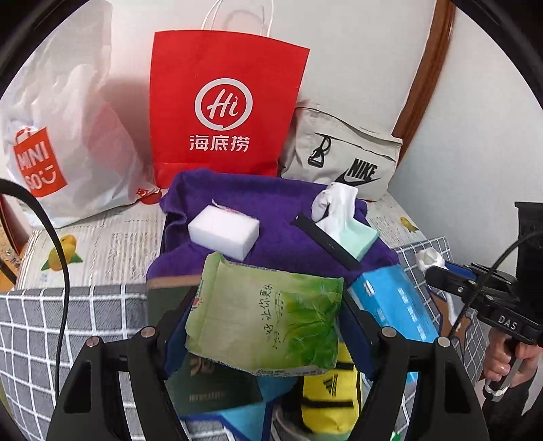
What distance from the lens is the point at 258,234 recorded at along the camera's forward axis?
10.98 inches

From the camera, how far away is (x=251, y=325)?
8.4 centimetres

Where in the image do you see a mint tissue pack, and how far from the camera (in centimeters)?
(353, 231), 32.6 centimeters

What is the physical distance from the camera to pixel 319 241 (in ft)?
1.058

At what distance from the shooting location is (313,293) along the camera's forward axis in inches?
3.85

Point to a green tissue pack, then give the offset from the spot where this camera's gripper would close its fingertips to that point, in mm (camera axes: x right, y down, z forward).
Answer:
(268, 315), offset (1, 1, -44)

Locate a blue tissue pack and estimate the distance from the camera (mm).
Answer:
[397,305], 211 mm

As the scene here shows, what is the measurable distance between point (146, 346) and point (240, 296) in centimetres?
4.7

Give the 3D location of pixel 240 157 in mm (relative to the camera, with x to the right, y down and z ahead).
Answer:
(-47, -132, 333)

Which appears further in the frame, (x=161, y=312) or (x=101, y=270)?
(x=101, y=270)

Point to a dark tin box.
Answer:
[204,387]

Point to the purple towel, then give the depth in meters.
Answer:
(272,210), 0.353 meters

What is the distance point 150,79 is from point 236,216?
24.2 centimetres

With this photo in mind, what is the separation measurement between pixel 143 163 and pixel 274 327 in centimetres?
35.6

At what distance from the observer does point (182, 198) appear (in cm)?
30.3

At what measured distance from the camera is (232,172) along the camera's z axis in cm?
35.2

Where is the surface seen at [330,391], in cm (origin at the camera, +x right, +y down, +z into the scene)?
(6.4, 16.1, 16.4)

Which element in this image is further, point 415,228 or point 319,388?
point 415,228

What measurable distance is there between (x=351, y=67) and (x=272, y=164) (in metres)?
0.364

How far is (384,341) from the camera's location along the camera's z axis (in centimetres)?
6.6

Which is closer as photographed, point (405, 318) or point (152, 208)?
point (405, 318)

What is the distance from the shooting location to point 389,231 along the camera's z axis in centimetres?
42.0

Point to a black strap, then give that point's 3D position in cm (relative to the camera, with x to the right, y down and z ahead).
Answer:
(326, 241), at (9.2, 0.9, 31.9)
